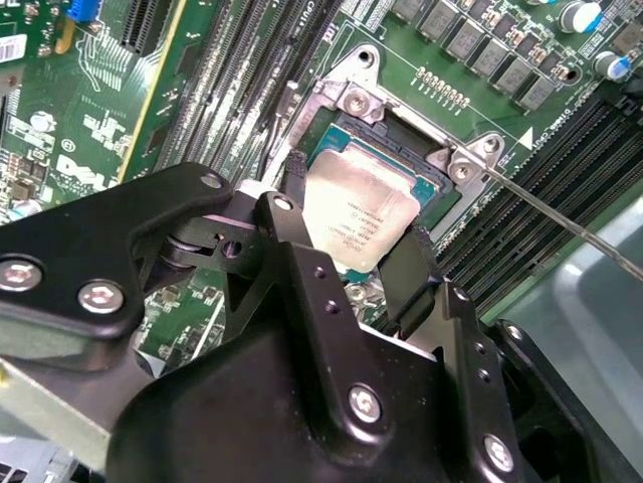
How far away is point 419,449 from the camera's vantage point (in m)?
0.067

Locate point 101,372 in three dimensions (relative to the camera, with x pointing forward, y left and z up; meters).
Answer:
(0.061, 0.034, -0.021)

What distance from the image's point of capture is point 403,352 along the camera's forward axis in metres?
0.088

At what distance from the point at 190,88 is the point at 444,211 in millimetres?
107

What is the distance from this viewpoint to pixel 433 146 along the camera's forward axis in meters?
0.147

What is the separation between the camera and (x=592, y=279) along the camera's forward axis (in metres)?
0.160

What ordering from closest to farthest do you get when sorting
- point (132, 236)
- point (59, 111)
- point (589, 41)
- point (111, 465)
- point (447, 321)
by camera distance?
point (111, 465) < point (132, 236) < point (447, 321) < point (589, 41) < point (59, 111)

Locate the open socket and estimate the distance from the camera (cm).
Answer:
(401,151), 14.7 cm

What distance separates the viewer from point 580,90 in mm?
134

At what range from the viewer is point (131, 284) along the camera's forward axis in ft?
0.216

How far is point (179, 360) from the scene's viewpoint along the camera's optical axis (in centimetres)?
22.3

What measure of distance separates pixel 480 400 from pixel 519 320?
0.119m

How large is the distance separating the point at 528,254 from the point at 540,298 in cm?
2.3

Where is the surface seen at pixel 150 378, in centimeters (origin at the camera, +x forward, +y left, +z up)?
(6.4, 2.7, -2.2)

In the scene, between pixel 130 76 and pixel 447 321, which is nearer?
pixel 447 321

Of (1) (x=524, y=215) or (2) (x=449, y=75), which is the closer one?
(2) (x=449, y=75)

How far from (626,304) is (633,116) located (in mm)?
66

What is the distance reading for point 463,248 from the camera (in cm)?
16.9
